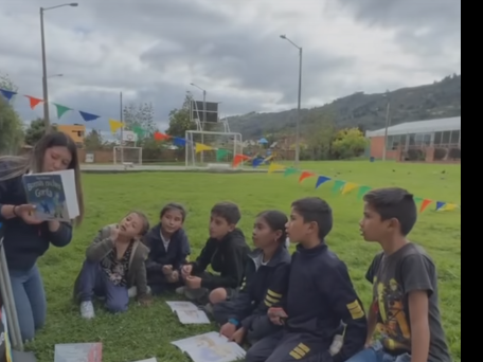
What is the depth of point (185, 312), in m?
2.783
